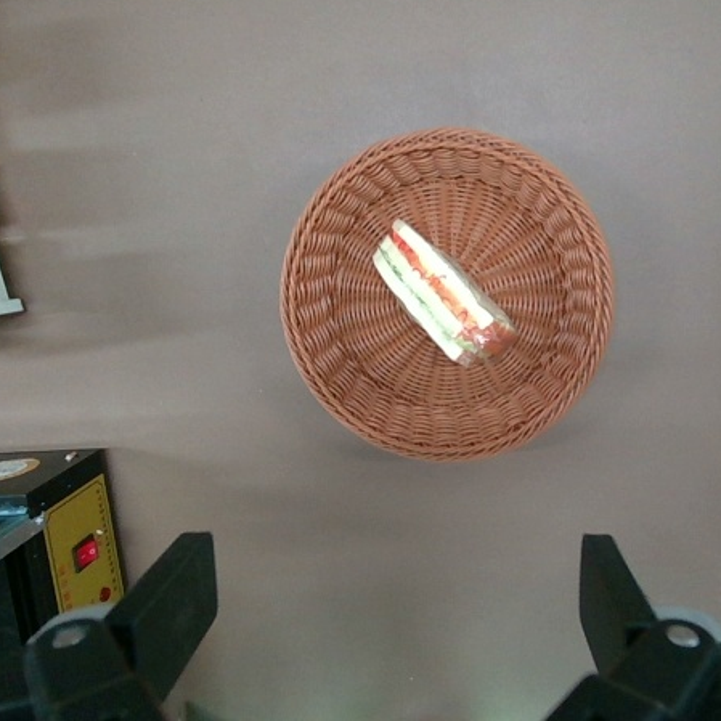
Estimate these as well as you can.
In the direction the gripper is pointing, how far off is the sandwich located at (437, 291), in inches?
about 13.7 in
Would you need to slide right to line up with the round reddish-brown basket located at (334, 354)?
no
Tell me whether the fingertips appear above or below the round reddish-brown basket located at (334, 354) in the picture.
below
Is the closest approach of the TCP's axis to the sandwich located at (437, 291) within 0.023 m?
no
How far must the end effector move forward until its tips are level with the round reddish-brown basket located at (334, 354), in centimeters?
about 42.7 cm
